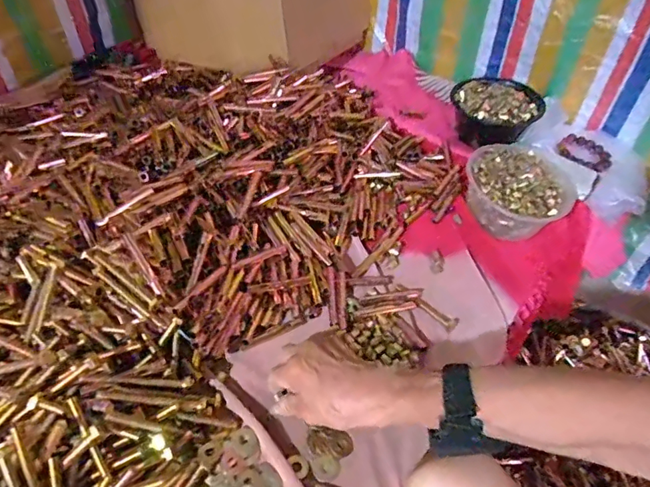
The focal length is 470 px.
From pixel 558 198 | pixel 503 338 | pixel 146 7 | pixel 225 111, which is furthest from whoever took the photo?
pixel 146 7

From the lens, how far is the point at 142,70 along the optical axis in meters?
0.978

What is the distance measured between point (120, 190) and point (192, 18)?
62.9cm

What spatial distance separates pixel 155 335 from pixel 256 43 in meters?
0.864

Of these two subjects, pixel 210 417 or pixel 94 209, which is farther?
pixel 94 209

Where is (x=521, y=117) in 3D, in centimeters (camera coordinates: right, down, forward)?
(34.9, -22.4, 83.2)

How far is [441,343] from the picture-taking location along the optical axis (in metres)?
0.586

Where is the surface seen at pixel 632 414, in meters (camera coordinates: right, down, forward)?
(0.225, 0.125, 0.344)

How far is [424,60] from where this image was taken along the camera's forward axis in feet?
3.317

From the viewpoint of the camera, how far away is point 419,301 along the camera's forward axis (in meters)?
0.626

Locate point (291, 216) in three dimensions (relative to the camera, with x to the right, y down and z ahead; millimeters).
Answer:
(-49, -40, 688)

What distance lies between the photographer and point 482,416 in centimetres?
38.8

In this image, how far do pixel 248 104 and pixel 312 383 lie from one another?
1.697ft

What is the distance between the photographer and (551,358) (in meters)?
0.991

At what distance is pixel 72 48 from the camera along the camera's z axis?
995 millimetres

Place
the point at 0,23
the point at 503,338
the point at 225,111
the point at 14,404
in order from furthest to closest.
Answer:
the point at 0,23, the point at 225,111, the point at 503,338, the point at 14,404

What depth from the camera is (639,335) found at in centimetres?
107.0

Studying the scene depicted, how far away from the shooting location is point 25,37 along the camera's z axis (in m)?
0.918

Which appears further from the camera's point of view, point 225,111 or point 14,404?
point 225,111

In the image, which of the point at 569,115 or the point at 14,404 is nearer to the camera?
the point at 14,404

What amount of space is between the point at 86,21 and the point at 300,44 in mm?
467

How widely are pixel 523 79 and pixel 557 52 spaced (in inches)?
3.34

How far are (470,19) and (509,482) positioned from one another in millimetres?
794
